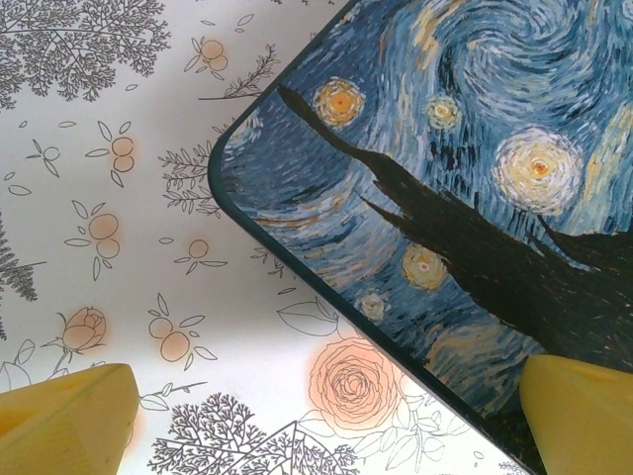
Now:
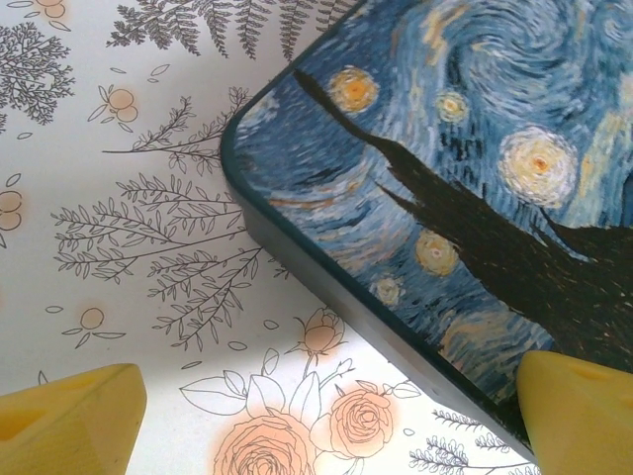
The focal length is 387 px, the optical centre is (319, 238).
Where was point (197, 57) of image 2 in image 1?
[279, 6]
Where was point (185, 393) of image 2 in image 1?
[282, 315]
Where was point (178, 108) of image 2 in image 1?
[264, 55]
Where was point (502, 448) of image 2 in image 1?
hidden
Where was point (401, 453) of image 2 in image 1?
hidden
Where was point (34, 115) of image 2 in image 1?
[138, 68]
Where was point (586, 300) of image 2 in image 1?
moved
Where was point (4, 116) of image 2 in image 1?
[113, 70]
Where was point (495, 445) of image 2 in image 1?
hidden
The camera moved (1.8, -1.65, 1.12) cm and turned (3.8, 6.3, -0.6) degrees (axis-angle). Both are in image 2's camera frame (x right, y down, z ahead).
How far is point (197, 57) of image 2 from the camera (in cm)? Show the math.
In image 1: (279, 6)
Lens distortion: small
Corrected for the turn = (279, 6) rotated by (-3.8, -6.3, 0.6) degrees = (240, 35)
Shift in x = 240 - 197 = 43 px
Pixels from centre = 240 - 319 = -79 px
Depth = (focal length · move right - pixels from centre · move ahead) / shift = (387 · 1.8 - (-79) · 1.12) / 43 = (696.6 - (-88.48)) / 43 = 785.08 / 43 = 18.3 cm
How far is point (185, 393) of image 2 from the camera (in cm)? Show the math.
In image 1: (282, 315)
Lens distortion: small
Corrected for the turn = (282, 315) rotated by (-3.8, -6.3, 0.6) degrees = (236, 343)
Shift in x = 236 - 185 = 51 px
Pixels from centre = 236 - 319 = -83 px
Depth = (focal length · move right - pixels from centre · move ahead) / shift = (387 · 1.8 - (-83) · 1.12) / 51 = (696.6 - (-92.96)) / 51 = 789.56 / 51 = 15.5 cm
